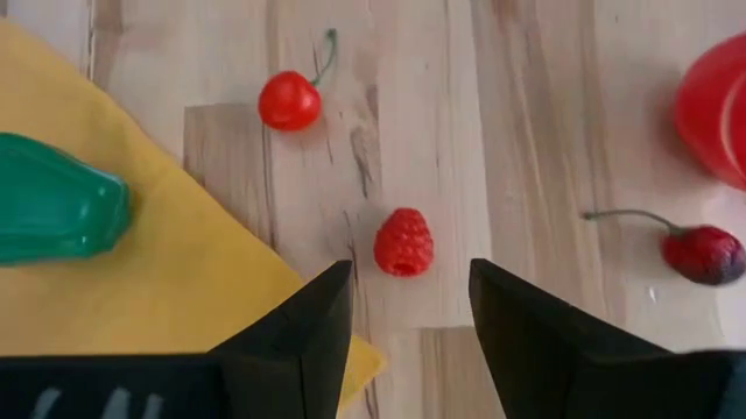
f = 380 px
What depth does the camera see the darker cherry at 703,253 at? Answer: about 13.8 centimetres
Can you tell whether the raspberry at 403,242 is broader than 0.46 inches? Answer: yes
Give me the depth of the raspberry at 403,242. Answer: about 13.9 centimetres
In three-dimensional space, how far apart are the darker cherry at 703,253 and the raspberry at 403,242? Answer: about 11.0 centimetres
